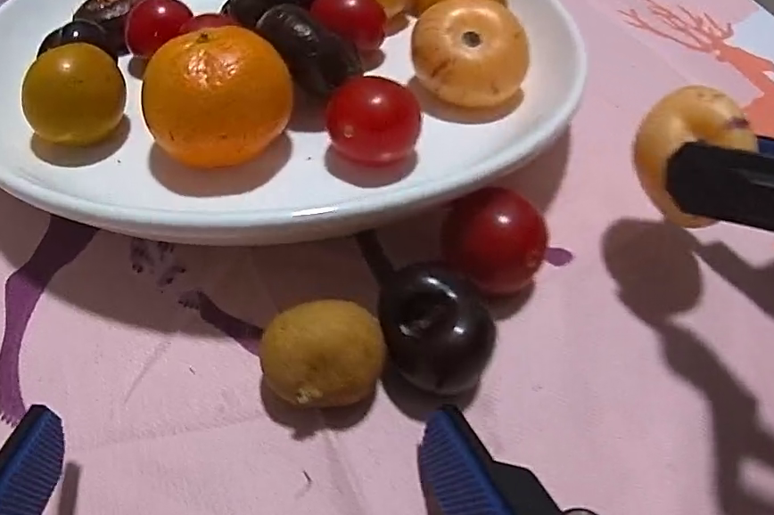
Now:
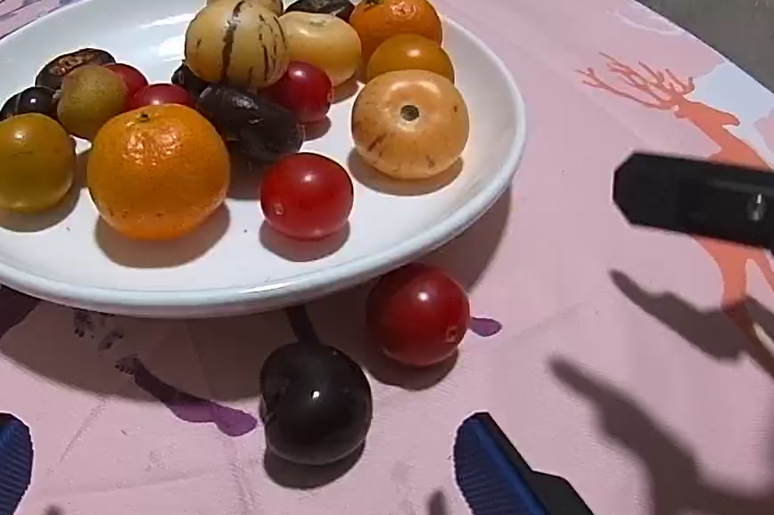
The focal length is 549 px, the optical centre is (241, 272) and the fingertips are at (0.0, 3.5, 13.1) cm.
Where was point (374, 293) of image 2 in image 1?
[451, 217]
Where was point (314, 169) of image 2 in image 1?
[381, 91]
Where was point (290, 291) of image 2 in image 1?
[363, 215]
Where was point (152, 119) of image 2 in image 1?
[212, 40]
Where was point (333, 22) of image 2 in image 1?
out of view
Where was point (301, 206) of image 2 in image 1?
[371, 128]
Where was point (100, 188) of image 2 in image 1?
[157, 112]
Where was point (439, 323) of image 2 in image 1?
[520, 247]
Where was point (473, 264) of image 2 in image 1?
[542, 191]
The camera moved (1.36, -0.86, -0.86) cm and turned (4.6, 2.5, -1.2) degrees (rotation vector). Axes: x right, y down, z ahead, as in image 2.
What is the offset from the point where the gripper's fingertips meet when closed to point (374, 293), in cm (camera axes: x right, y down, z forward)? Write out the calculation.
Match in image 1: (451, 217)
Lens distortion: too large to triangulate
Estimated depth ≈ 15.1 cm
Right of the camera = (x - centre x) × depth / focal length = (374 - 241) × 15.1 / 549 = 3.7 cm
Down from the camera = (y - centre y) × depth / focal length = (293 - 272) × 15.1 / 549 = 0.6 cm
Offset = (right, down, depth) - fingertips = (3.7, 0.6, 15.1) - (0.0, 3.5, 13.1) = (3.7, -2.9, 2.0) cm
Would the fingertips close on that exact spot? no
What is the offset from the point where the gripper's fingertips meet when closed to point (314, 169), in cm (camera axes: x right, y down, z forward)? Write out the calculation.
Match in image 1: (381, 91)
Lens distortion: too large to triangulate
Estimated depth ≈ 16.8 cm
Right of the camera = (x - centre x) × depth / focal length = (314 - 241) × 16.8 / 549 = 2.2 cm
Down from the camera = (y - centre y) × depth / focal length = (169 - 272) × 16.8 / 549 = -3.2 cm
Offset = (right, down, depth) - fingertips = (2.2, -3.2, 16.8) - (0.0, 3.5, 13.1) = (2.2, -6.7, 3.7) cm
Would the fingertips close on that exact spot? no
